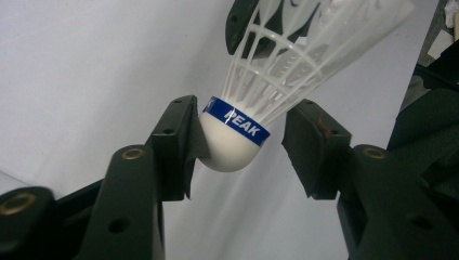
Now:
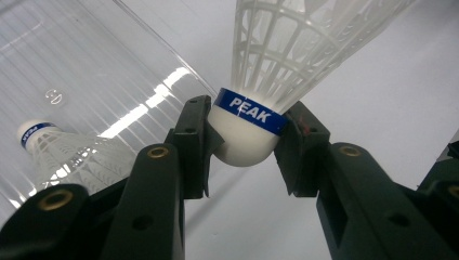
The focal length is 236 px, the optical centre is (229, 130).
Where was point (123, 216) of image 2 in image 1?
on the gripper
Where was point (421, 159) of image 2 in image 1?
[377, 125]
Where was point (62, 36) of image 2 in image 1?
out of view
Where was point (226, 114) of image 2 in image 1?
moved
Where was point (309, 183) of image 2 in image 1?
on the gripper
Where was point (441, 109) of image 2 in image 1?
[387, 44]
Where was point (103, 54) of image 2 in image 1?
out of view
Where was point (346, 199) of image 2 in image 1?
on the gripper
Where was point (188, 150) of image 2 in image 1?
on the gripper
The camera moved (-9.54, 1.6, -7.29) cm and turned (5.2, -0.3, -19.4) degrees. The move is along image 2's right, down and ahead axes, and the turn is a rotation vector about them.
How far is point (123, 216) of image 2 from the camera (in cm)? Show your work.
Same point in image 1: it moves with the camera, so can't triangulate
Estimated depth: about 5.5 cm
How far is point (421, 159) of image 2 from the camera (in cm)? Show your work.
Same point in image 1: (377, 125)
Lens distortion: small
Corrected for the turn = (377, 125) rotated by (-5.2, 0.3, 19.4) degrees = (370, 197)
Parallax in x = 370 - 421 = -51 px
Pixels from centre = 370 - 229 = 141 px
Depth = (focal length * move right - pixels from centre * move ahead) / parallax = (236 * (-9.54) - 141 * (-7.29)) / (-51) = (-2251.44 - (-1027.89)) / (-51) = -1223.55 / (-51) = 24.0 cm
